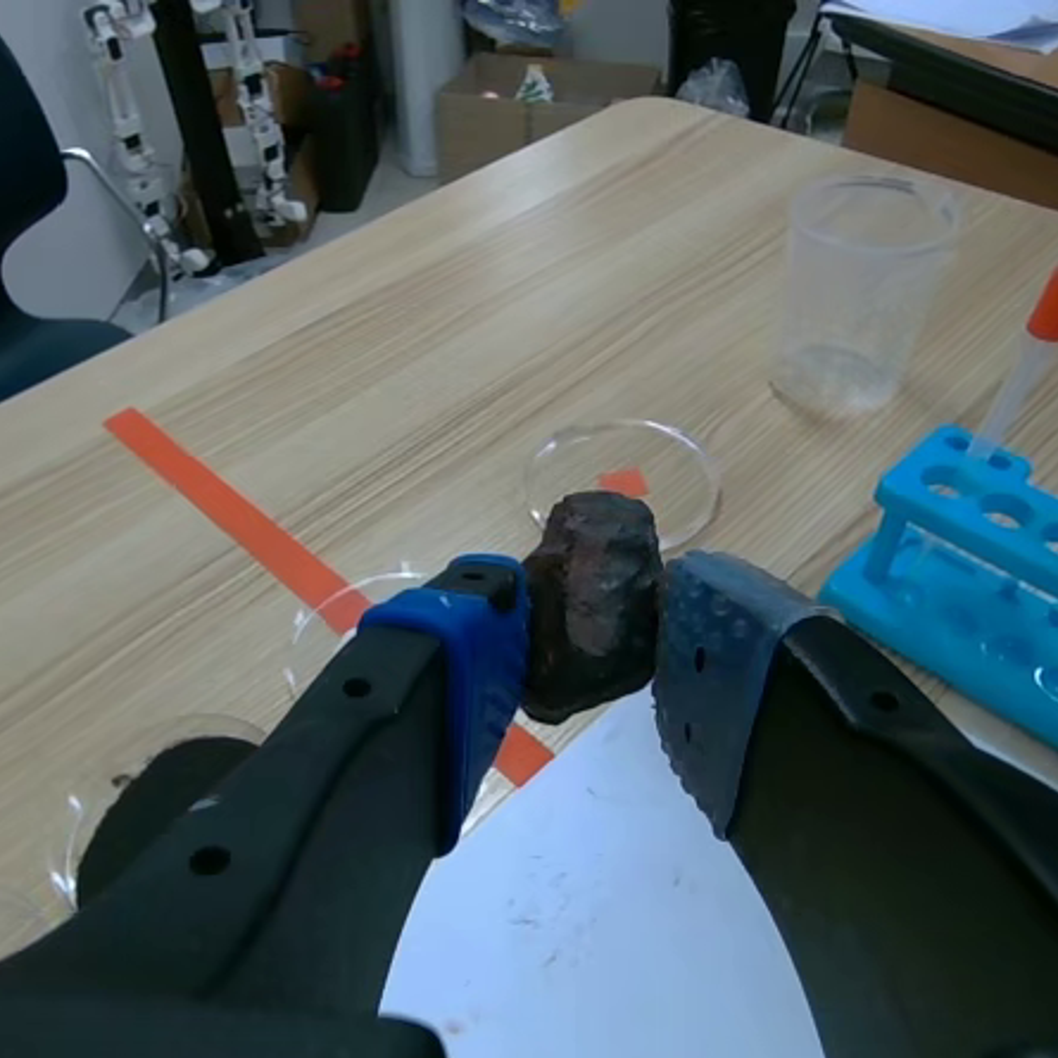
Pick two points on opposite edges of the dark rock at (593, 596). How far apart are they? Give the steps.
True size ≈ 3.6 cm
Endpoints: (592, 708), (595, 494)
Apparent size = √((595 - 592)² + (708 - 494)²) = 214 px
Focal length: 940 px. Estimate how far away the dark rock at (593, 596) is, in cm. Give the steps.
Depth = focal length · true size / apparent size = 940 · 3.6 / 214 = 15.8 cm
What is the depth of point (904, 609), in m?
0.36
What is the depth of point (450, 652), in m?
0.12
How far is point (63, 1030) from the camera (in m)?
0.05
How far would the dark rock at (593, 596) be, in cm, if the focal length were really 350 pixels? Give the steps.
Depth = focal length · true size / apparent size = 350 · 3.6 / 214 = 5.9 cm
